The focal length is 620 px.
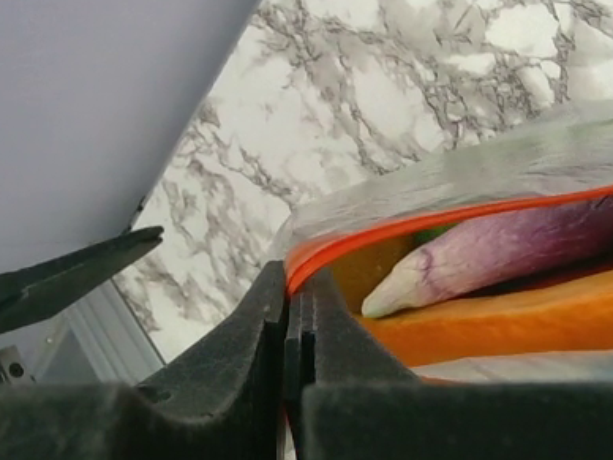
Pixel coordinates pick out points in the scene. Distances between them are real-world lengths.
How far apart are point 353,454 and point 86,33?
2.004ft

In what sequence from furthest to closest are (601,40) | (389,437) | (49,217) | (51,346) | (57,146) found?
1. (51,346)
2. (49,217)
3. (57,146)
4. (601,40)
5. (389,437)

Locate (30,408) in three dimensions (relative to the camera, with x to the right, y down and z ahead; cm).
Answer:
(-1.5, 1.0, 3.4)

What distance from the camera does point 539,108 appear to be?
0.433m

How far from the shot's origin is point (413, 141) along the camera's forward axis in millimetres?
496

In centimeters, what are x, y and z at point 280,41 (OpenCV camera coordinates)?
(-2.5, -18.3, 59.6)

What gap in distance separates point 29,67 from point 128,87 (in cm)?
10.2

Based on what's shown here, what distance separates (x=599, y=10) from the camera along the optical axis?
0.412 metres

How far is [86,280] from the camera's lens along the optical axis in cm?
21.7

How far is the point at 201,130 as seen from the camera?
0.656 meters

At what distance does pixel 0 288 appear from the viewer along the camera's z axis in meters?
0.198

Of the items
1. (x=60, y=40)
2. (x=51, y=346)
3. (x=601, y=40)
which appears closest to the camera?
(x=601, y=40)

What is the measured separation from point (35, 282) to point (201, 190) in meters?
0.452

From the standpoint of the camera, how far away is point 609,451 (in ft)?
0.106

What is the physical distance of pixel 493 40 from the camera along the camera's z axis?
459 millimetres

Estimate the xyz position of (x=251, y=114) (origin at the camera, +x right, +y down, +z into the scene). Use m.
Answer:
(-0.053, -0.114, 0.611)

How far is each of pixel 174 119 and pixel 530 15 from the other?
40.5cm

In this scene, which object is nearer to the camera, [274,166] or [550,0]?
[550,0]

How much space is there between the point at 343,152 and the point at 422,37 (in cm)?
11.7

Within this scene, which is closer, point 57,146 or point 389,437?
point 389,437

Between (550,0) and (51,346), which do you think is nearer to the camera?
(550,0)

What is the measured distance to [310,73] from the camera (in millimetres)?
569

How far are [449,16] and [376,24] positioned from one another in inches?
2.73
